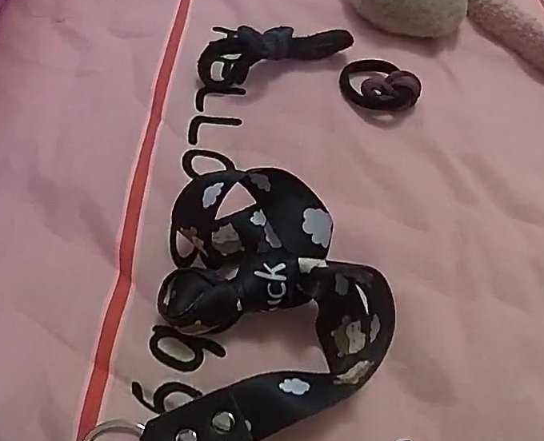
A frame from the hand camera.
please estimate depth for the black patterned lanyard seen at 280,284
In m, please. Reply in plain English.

The black patterned lanyard seen at 280,284 sits about 0.16 meters away.

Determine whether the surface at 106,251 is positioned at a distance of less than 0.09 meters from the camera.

no

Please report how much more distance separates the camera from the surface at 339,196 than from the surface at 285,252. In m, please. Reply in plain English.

by 0.04 meters

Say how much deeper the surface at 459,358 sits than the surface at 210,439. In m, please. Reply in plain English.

It's 0.04 meters farther away.

